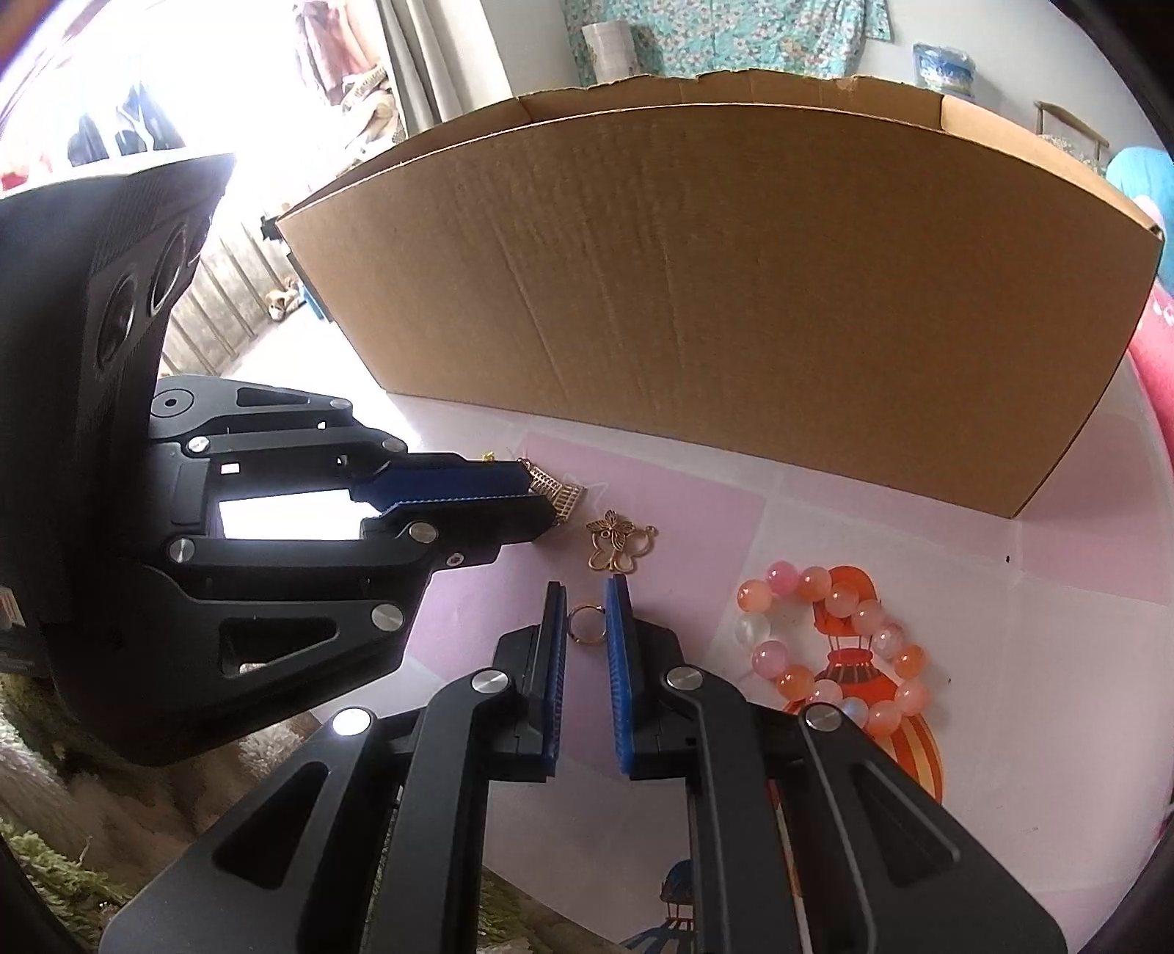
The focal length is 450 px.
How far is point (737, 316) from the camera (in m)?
0.11
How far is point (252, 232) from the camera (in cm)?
148.0
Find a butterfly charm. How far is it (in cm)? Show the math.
Position in the image: (621, 547)
Edges: (605, 571), (627, 518)
Apparent span = sqrt((627 - 605)^2 + (571 - 518)^2) = 57 px
Physical span: about 2.1 cm
Depth = focal length * physical span / apparent span = 450 * 2.1 / 57 = 16.6 cm
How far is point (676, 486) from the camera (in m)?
0.17
